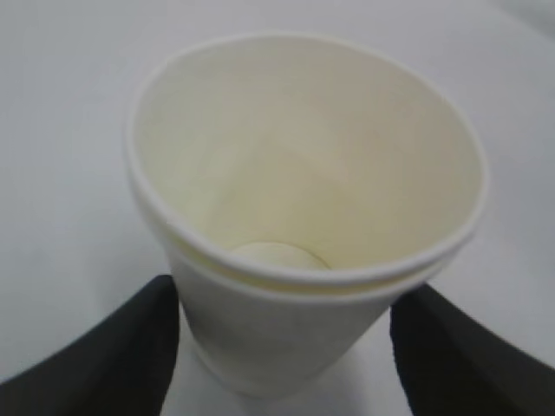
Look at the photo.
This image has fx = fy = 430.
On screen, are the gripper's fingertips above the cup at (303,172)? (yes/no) no
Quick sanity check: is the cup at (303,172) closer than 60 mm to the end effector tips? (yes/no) yes
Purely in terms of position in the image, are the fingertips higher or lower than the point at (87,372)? higher
